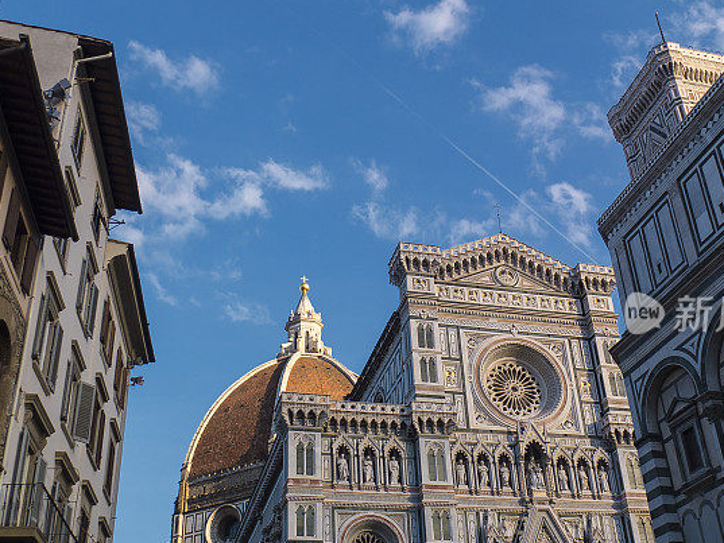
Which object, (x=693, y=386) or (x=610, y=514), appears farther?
(x=610, y=514)

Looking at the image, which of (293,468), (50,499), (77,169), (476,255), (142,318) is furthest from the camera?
(476,255)

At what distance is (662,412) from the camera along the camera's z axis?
19.5 metres

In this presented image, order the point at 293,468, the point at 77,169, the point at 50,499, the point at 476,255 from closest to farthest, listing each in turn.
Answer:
the point at 50,499, the point at 77,169, the point at 293,468, the point at 476,255

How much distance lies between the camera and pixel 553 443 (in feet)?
153

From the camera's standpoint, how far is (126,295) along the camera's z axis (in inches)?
1161

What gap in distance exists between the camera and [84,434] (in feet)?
76.4

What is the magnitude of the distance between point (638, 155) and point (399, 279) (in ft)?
50.7

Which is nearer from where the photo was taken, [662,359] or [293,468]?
[662,359]

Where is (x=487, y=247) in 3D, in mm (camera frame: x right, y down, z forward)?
(7881, -1505, 53197)

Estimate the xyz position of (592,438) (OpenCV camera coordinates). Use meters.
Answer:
(13.11, 9.50, 47.51)

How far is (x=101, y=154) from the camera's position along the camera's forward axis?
1024 inches

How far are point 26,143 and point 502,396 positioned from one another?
36.3 meters

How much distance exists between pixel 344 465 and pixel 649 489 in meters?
26.5

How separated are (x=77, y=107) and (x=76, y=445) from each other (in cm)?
906

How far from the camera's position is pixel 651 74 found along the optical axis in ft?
144

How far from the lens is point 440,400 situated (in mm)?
46452

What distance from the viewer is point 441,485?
4375cm

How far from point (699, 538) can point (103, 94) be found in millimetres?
19207

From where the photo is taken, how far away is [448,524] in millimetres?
42692

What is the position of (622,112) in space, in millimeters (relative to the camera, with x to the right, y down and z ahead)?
(13916, -8480, 45459)

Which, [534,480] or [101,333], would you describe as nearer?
[101,333]

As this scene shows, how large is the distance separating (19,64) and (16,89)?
610 mm
